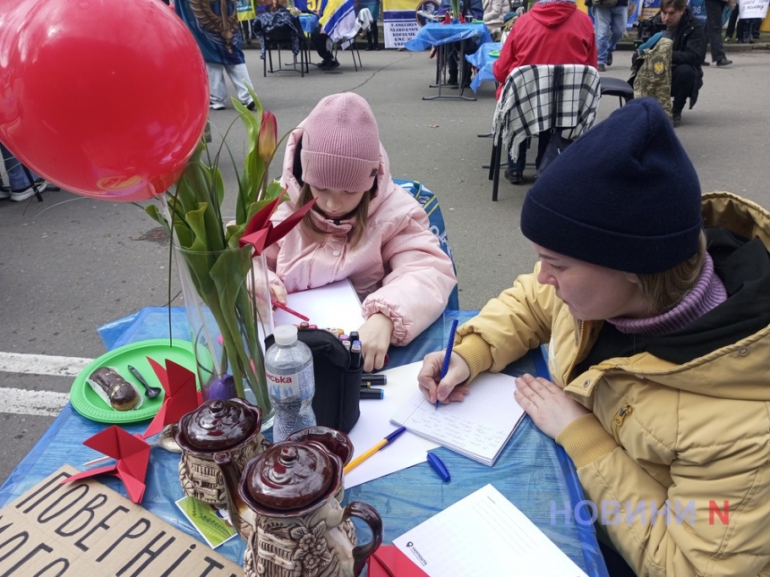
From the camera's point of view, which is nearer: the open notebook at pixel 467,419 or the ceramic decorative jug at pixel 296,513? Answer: the ceramic decorative jug
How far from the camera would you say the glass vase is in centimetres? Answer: 81.8 cm
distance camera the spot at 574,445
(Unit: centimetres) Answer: 87.2 cm
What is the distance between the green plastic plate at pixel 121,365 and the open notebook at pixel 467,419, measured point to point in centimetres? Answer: 47.6 cm
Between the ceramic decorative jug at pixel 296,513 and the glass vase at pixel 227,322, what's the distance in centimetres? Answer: 26.2 cm
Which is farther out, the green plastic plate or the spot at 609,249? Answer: the green plastic plate
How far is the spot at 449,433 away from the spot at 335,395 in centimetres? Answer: 15.1 cm
